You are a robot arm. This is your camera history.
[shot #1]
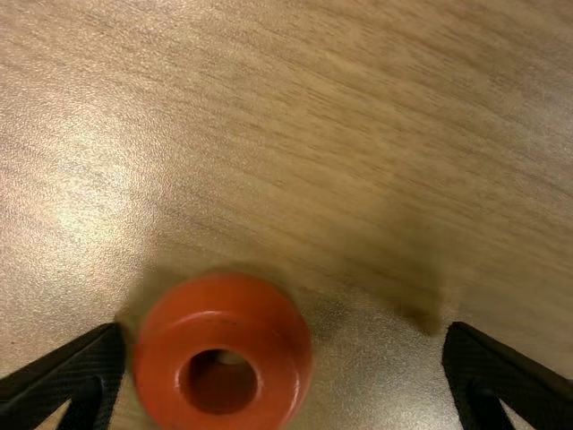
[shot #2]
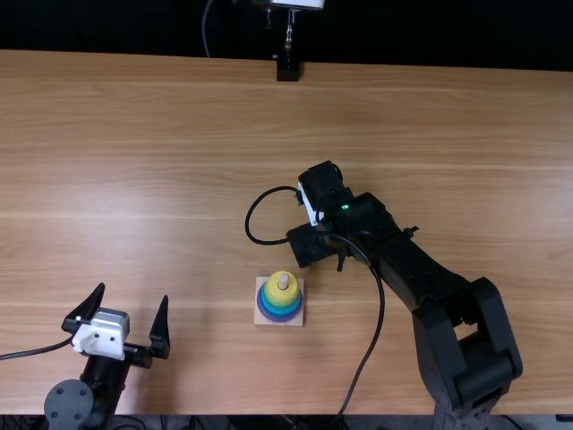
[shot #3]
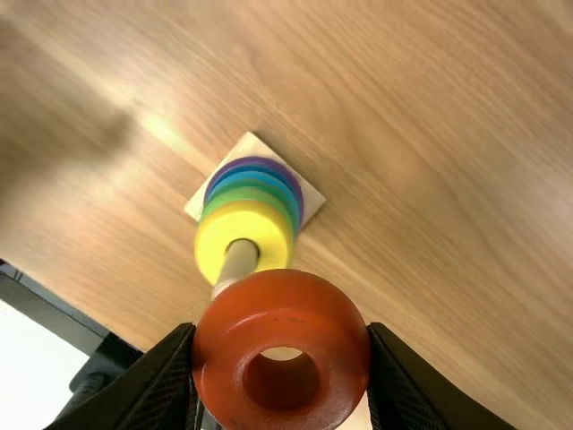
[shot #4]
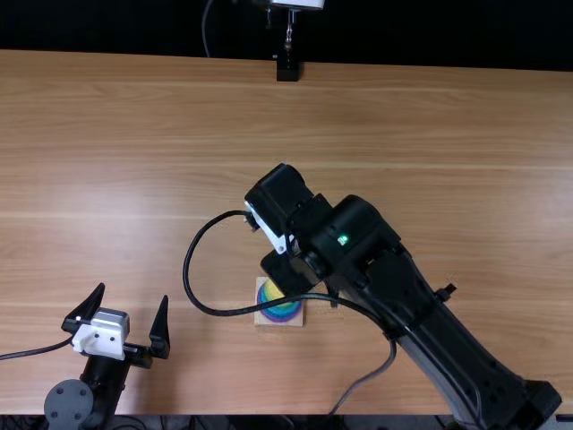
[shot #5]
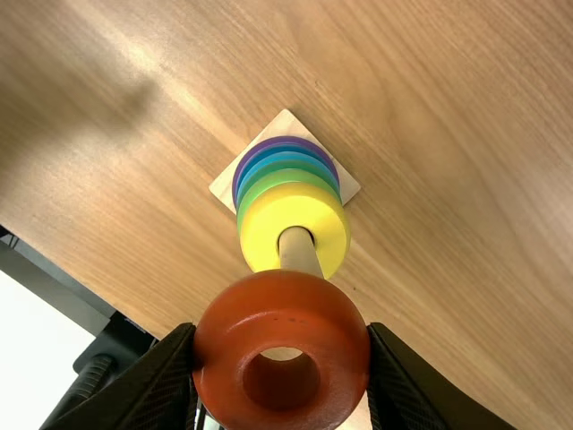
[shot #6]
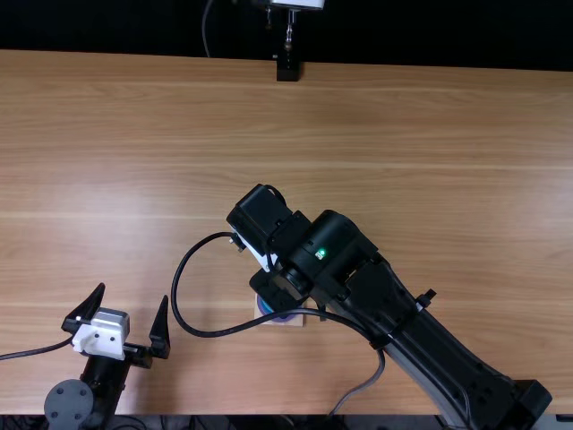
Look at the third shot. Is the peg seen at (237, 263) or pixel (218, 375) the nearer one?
pixel (218, 375)

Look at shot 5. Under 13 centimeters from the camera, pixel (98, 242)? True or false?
False

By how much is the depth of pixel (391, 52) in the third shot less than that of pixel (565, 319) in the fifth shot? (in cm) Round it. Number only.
5

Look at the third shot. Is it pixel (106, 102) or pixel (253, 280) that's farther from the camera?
pixel (106, 102)

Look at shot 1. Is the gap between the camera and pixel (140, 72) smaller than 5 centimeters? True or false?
False

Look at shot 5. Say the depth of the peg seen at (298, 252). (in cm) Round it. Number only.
13

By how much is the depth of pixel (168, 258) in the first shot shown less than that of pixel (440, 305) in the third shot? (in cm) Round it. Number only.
24

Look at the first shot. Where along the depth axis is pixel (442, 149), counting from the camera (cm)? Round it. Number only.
9

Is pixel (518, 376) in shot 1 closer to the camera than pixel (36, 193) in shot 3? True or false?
True

